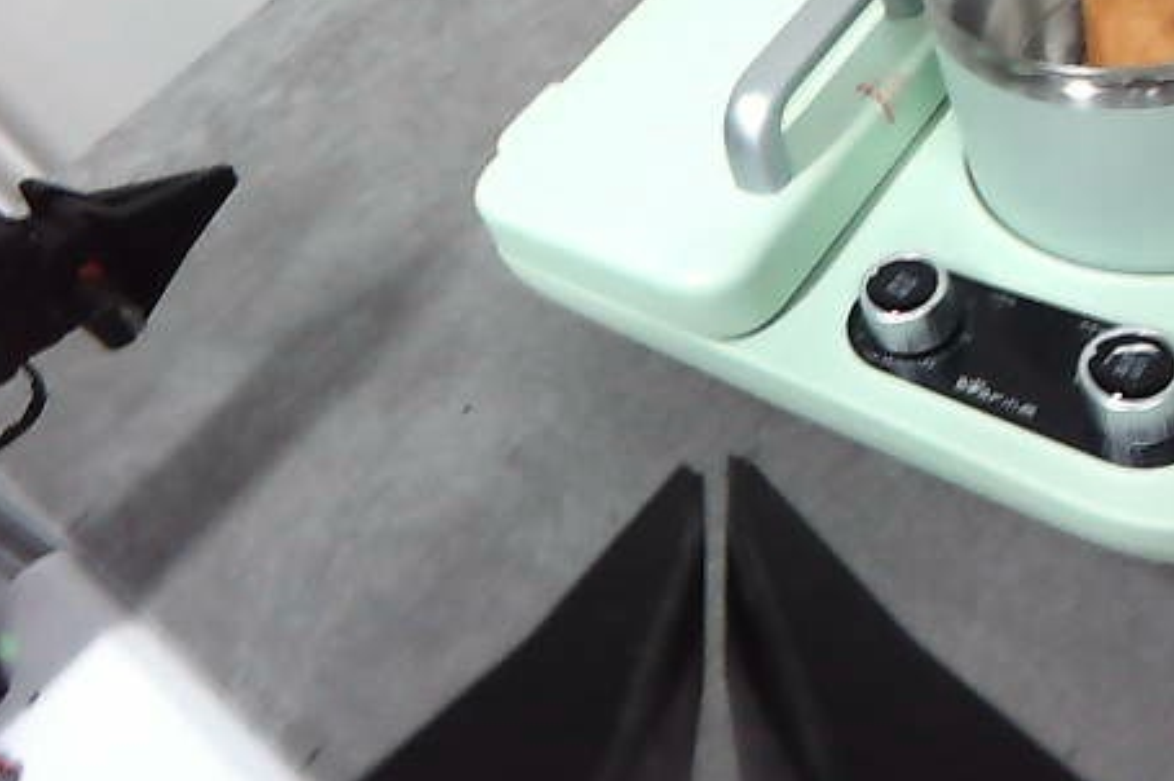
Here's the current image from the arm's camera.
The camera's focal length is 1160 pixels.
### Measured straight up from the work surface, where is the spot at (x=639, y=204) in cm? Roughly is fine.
9

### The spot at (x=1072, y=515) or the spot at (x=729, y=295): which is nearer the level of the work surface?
spot at (x=1072, y=515)

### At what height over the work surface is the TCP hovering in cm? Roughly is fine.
29

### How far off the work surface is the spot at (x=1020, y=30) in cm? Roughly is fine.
11

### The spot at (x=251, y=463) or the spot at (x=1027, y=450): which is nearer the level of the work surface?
spot at (x=251, y=463)

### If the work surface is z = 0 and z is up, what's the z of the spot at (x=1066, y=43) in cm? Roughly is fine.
11

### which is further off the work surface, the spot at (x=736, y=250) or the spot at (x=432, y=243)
spot at (x=736, y=250)

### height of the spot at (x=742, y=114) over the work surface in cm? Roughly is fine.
12

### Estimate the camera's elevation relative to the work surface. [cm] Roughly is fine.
39

